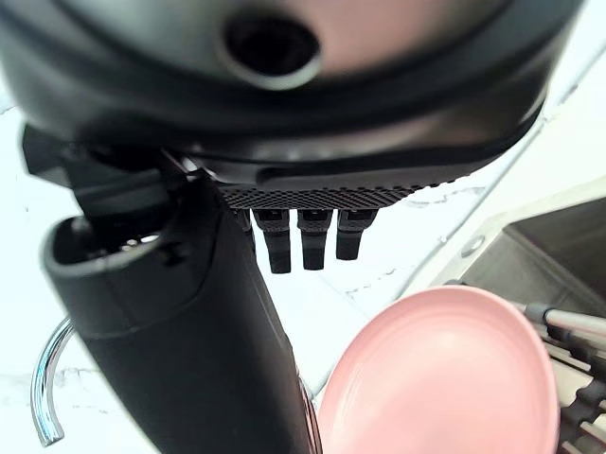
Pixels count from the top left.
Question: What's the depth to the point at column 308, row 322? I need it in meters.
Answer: The depth is 0.519 m.

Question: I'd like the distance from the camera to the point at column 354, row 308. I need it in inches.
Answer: 19.9 in.

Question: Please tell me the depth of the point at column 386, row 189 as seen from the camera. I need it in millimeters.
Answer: It's about 76 mm away.

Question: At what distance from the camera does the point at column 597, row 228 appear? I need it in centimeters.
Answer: Estimated at 23.1 cm.

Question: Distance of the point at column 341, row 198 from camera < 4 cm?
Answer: No.

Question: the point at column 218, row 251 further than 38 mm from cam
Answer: Yes.

